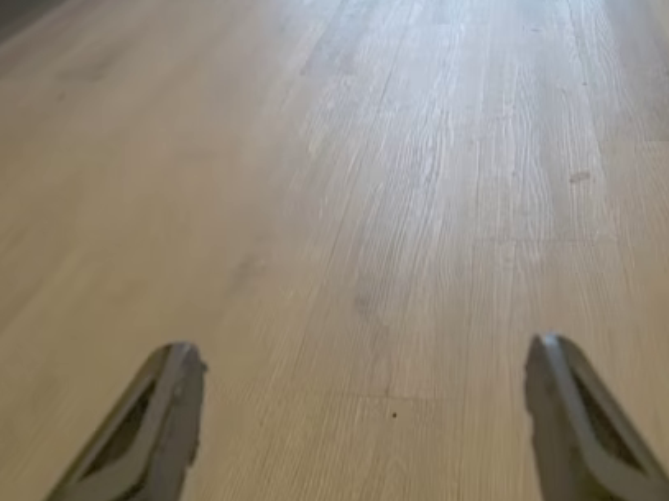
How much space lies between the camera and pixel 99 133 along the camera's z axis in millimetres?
1447

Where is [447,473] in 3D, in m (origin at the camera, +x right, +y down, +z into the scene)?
(0.103, 0.202, 0.735)

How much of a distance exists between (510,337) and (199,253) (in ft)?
1.43

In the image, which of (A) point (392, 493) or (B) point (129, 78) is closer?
(A) point (392, 493)

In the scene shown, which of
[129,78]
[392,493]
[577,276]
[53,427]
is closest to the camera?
[392,493]

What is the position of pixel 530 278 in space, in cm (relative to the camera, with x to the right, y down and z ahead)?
(23.4, 3.4, 96.5)

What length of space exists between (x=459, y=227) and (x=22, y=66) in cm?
118.4

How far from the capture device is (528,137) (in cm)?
127.5

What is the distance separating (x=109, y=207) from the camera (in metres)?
1.22

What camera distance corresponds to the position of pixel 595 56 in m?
1.53

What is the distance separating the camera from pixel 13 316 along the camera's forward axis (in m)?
1.01

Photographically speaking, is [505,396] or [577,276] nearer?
[505,396]

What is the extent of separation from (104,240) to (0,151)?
42.0 centimetres

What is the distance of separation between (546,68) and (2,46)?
1276 millimetres

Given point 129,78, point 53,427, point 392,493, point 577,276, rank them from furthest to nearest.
1. point 129,78
2. point 577,276
3. point 53,427
4. point 392,493

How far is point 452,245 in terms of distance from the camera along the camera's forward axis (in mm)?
1044

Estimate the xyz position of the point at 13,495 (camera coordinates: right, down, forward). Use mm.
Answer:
(-298, 228, 767)

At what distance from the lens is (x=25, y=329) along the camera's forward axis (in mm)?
988

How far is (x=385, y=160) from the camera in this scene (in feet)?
4.15

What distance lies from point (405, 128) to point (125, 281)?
546 millimetres

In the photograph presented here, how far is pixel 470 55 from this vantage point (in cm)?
159.9

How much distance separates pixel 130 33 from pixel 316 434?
1422 millimetres
